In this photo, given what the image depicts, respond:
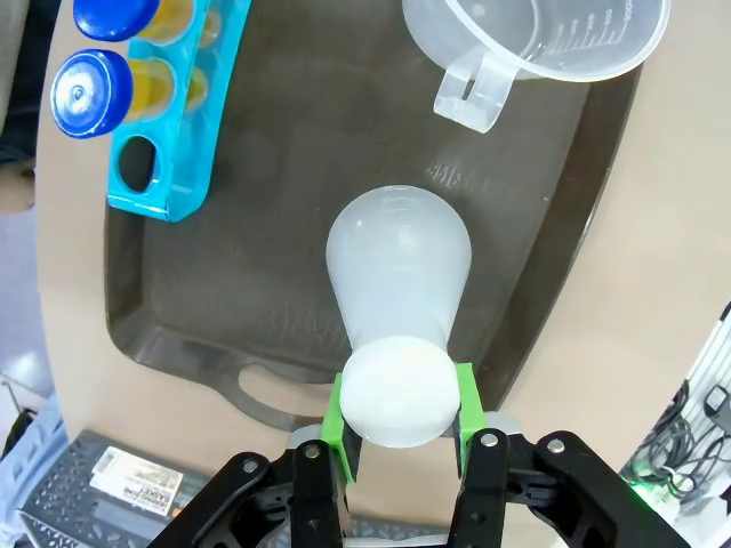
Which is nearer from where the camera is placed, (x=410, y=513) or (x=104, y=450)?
(x=104, y=450)

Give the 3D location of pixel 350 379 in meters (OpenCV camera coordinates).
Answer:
(-0.005, 0.029, 0.119)

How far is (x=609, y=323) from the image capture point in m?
0.29

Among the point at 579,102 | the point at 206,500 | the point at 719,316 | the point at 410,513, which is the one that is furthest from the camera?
the point at 410,513

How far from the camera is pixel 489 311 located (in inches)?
10.85

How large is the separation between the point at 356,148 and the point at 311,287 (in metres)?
0.09

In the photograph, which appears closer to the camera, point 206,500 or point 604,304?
point 206,500

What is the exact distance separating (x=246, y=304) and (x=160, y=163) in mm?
121

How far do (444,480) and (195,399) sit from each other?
237 millimetres

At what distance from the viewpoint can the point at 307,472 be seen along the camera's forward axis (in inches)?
3.72

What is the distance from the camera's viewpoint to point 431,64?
21.1 centimetres

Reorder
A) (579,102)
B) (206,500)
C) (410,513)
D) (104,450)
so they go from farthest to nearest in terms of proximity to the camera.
1. (410,513)
2. (104,450)
3. (579,102)
4. (206,500)

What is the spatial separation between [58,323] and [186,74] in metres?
0.26

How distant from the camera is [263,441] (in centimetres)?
33.4

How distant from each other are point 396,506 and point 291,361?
0.20 meters

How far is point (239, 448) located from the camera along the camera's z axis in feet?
1.11

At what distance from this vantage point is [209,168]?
226 millimetres

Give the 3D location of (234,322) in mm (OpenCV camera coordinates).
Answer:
(-94, 29, 280)

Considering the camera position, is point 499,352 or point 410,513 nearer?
point 499,352

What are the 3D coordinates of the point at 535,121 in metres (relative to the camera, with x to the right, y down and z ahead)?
(0.100, -0.095, 0.223)

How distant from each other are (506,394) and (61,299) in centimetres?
35.6

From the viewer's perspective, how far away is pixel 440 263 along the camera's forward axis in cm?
18.0

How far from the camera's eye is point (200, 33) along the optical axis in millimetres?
158
